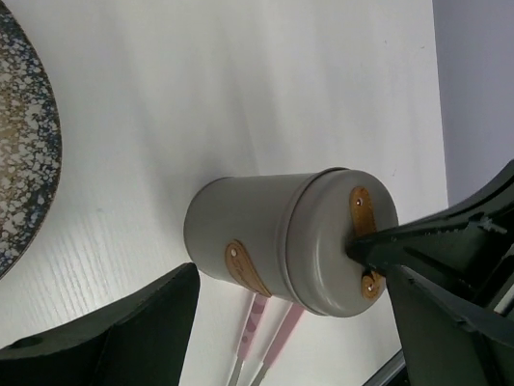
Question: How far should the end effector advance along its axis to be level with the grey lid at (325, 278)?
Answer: 1.9 in in the pointing direction.

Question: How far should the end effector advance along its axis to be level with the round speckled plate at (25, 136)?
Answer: 5.0 in in the pointing direction.

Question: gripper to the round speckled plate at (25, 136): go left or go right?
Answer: Confirmed: left.

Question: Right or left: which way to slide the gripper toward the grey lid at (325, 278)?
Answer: Pretty sure it's right.

